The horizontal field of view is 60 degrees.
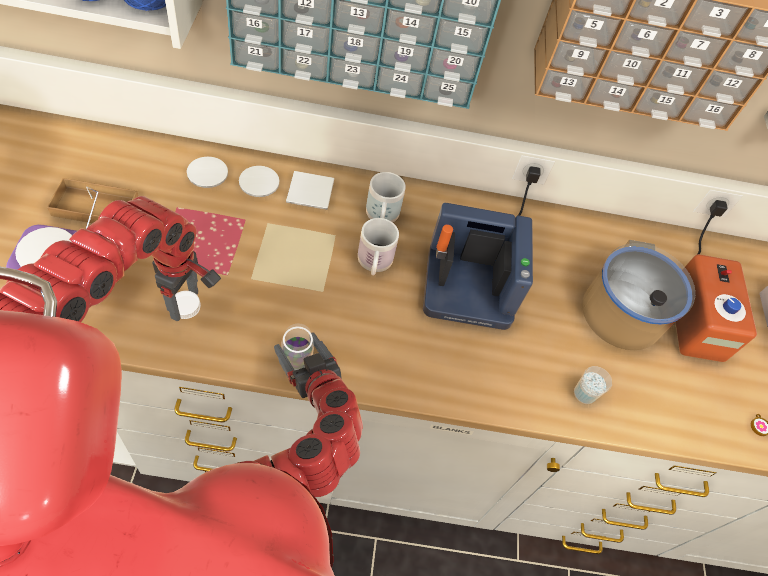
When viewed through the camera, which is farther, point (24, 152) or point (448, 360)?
point (24, 152)

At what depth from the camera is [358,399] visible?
1.32 m

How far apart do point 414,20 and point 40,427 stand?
3.340 feet

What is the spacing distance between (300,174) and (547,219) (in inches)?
24.44

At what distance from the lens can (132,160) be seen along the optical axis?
5.197ft

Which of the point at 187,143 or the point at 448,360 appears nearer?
the point at 448,360

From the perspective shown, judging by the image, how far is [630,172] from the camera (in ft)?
5.13

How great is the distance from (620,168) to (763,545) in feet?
3.63

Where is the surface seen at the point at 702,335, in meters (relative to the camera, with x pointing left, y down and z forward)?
(-0.672, 0.100, 1.399)

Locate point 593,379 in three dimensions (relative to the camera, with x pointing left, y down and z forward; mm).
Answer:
(-429, 187, 1358)

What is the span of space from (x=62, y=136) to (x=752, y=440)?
1702 mm

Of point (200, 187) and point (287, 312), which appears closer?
point (287, 312)

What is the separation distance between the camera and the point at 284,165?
1.64 meters

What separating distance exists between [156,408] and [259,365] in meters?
0.32

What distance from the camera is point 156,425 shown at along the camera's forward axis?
1.58m

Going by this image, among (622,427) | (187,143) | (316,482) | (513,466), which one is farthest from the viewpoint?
(187,143)

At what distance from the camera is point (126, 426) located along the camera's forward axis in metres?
1.61

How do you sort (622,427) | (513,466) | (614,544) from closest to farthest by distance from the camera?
1. (622,427)
2. (513,466)
3. (614,544)

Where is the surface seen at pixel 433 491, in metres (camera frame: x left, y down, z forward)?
(-0.131, 0.537, 1.748)

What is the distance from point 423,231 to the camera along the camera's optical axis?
157.9 cm

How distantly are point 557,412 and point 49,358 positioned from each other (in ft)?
3.78

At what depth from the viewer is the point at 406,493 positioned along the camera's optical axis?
1.79 metres

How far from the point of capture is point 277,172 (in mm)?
1622
